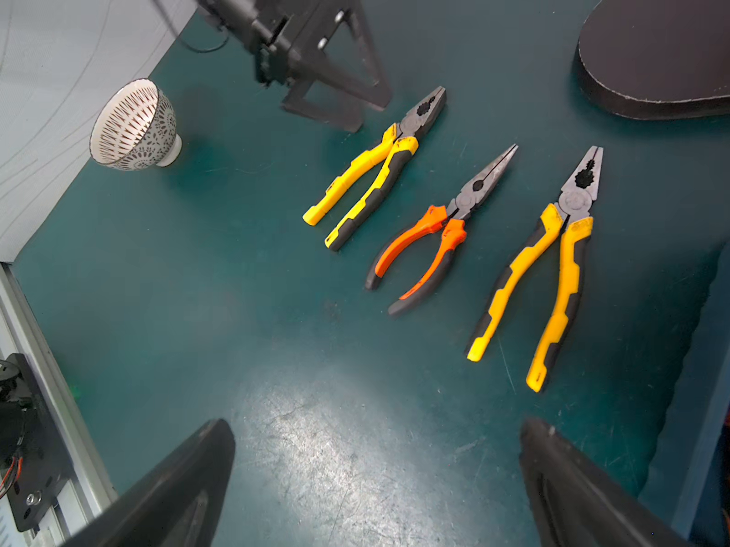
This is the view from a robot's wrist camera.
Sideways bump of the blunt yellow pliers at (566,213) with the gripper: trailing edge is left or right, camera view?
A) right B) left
B)

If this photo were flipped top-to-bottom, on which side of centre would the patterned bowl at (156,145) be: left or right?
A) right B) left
B)

